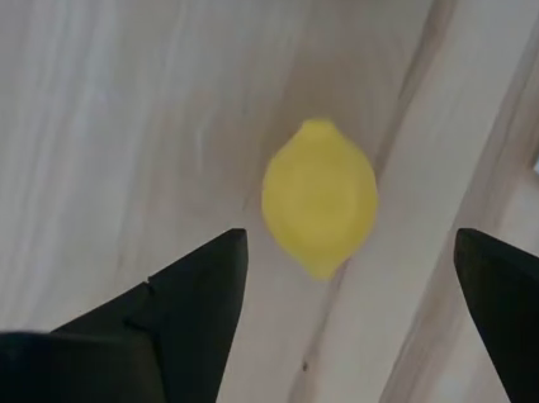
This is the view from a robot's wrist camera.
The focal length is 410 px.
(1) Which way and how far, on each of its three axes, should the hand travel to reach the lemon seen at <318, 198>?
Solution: 0.010 m to the left / 0.003 m up / 0.030 m forward
